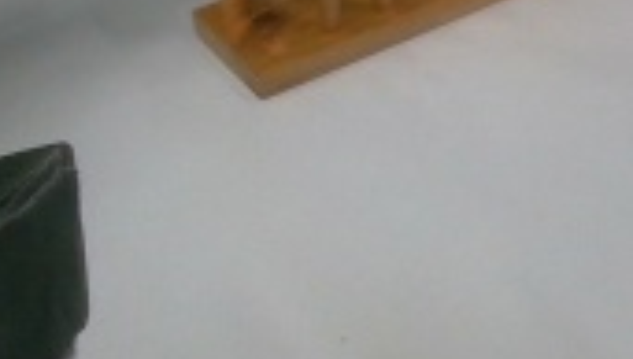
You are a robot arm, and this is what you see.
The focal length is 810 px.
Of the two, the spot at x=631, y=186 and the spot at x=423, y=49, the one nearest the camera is the spot at x=631, y=186.
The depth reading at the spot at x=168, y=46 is 15.9 in.
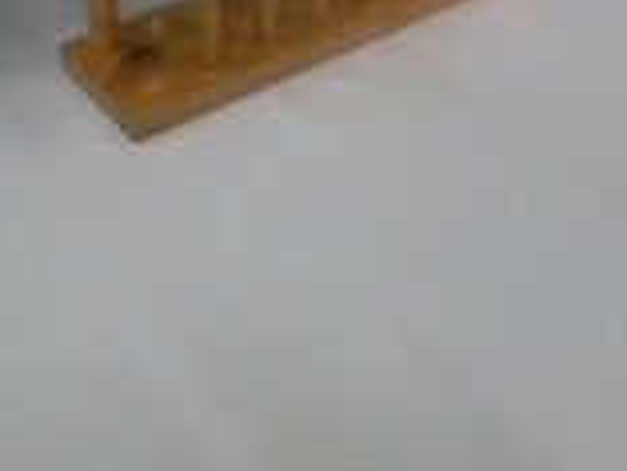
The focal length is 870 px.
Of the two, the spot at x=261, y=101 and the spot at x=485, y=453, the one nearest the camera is the spot at x=485, y=453.
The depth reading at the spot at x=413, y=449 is 10.3 in.
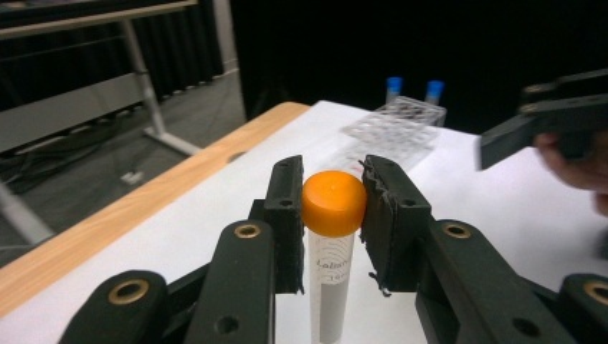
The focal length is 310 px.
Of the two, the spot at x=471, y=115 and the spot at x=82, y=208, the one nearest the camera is the spot at x=471, y=115.
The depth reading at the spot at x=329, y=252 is 3.8 in.
